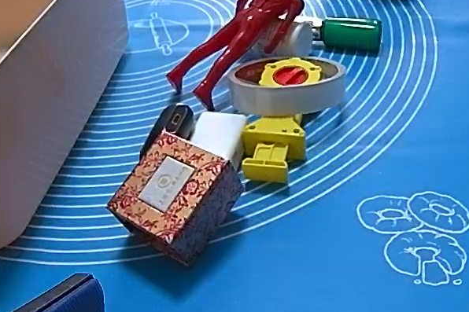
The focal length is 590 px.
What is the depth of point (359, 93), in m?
0.453
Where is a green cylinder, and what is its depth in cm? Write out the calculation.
Location: (349, 33)
Opposite edges: (319, 35), (381, 37)
Span in the image = √((381 - 319)² + (37 - 35)²) = 62 px
Real span ≈ 5.2 cm
Depth = focal length × real span / span in the image = 590 × 5.2 / 62 = 49.5 cm
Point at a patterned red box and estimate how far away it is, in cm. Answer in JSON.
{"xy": [178, 195], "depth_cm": 31.8}
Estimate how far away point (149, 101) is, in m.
0.458
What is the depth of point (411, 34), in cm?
51.7
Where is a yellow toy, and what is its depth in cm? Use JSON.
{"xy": [271, 147], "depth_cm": 38.7}
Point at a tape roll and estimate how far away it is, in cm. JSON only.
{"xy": [288, 93], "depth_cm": 39.1}
